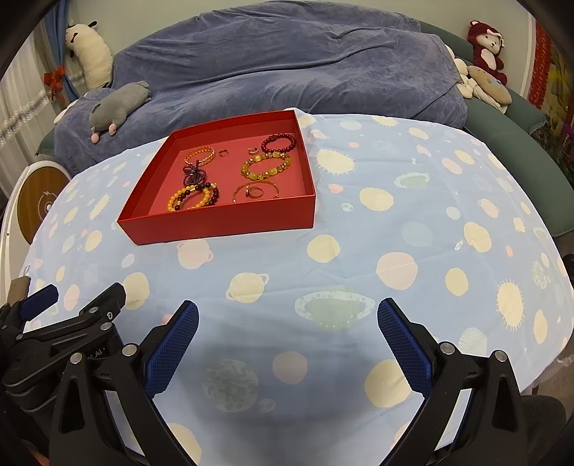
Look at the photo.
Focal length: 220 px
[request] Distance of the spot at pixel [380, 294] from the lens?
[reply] 197 mm
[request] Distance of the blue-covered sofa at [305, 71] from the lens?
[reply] 860 mm
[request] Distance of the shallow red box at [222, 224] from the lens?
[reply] 234 mm
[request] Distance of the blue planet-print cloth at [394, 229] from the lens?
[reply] 241 mm
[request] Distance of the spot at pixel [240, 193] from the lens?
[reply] 294 mm
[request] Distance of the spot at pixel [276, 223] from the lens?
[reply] 241 mm
